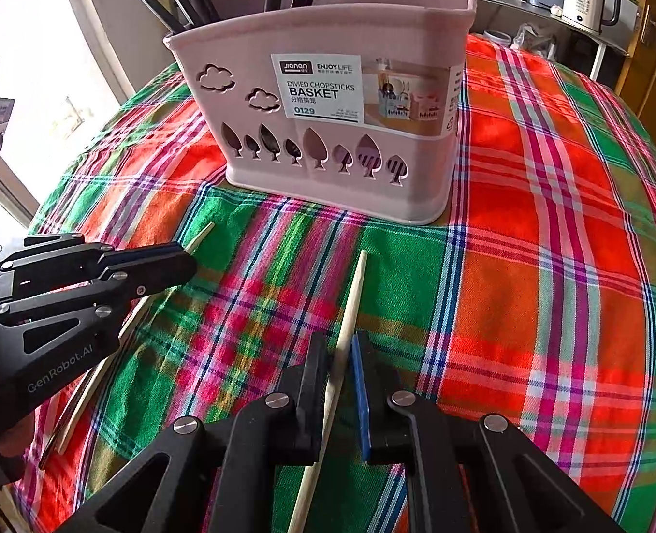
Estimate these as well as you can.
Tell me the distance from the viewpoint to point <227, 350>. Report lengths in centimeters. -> 13.2 centimeters
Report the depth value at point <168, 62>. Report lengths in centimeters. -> 99.8 centimeters
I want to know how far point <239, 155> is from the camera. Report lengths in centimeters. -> 17.2 centimeters
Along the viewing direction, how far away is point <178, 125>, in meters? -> 0.247 meters
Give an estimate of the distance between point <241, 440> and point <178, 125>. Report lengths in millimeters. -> 290 millimeters
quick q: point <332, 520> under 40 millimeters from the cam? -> no
